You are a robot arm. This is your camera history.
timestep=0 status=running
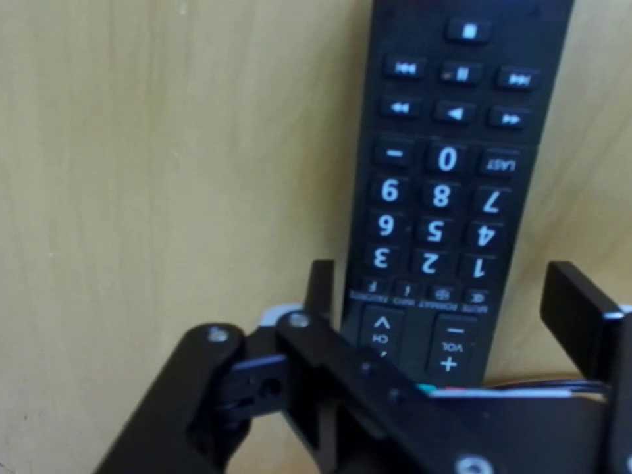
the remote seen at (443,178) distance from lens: 13.4 cm
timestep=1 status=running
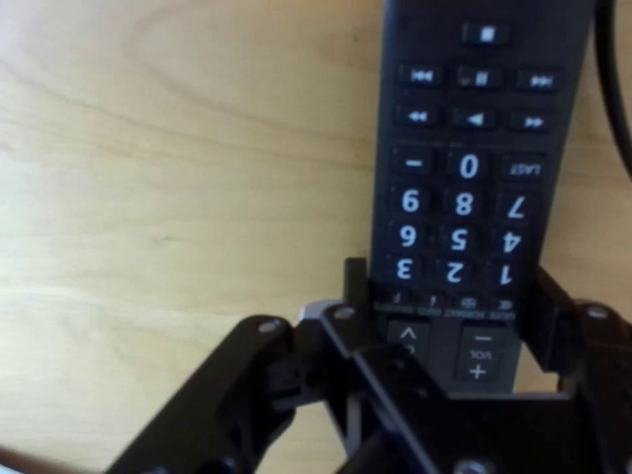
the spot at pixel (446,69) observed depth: 11.6 cm
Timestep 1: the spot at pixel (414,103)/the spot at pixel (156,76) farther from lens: The spot at pixel (156,76)
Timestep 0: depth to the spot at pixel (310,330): 11.6 cm
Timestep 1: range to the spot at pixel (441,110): 12.0 cm
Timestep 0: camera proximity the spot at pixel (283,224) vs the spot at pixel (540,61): The spot at pixel (540,61)
